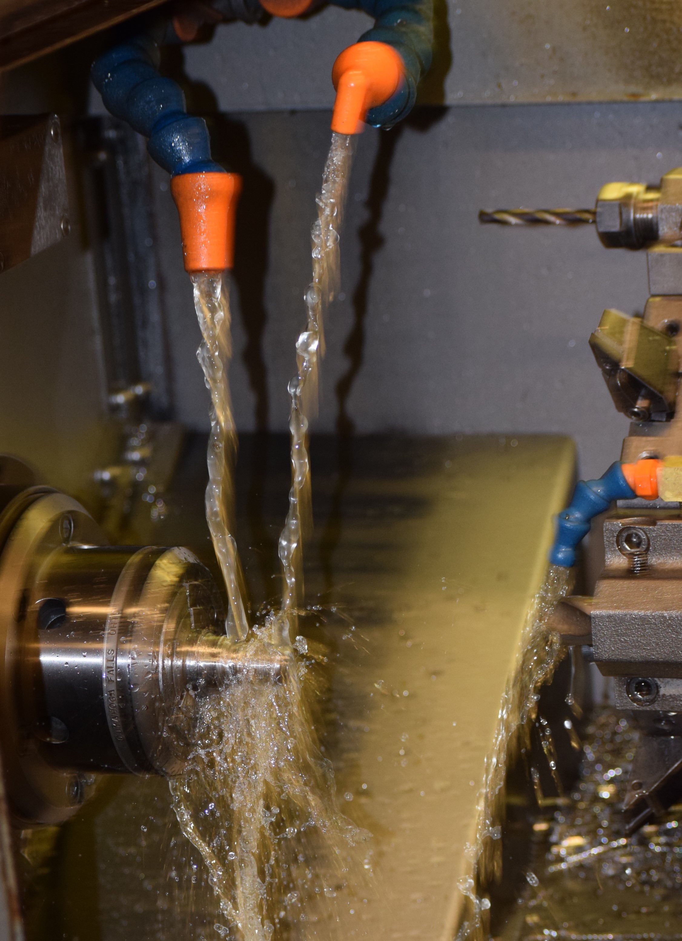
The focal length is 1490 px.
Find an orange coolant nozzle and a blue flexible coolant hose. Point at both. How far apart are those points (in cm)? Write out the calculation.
Orange coolant nozzle: at (207, 218), depth ≈ 60.6 cm
Blue flexible coolant hose: at (153, 106), depth ≈ 62.7 cm
Difference in the image plane ≈ 5.6 cm
Depth difference = 62.7 - 60.6 = 2.1 cm
Total distance = √(difference in the image plane² + depth difference²) = √(5.6² + 2.1²) = 6.0 cm
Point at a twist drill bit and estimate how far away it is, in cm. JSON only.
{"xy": [538, 216], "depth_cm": 72.3}
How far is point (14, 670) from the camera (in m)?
0.589
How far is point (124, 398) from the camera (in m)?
0.910
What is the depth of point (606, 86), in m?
0.761
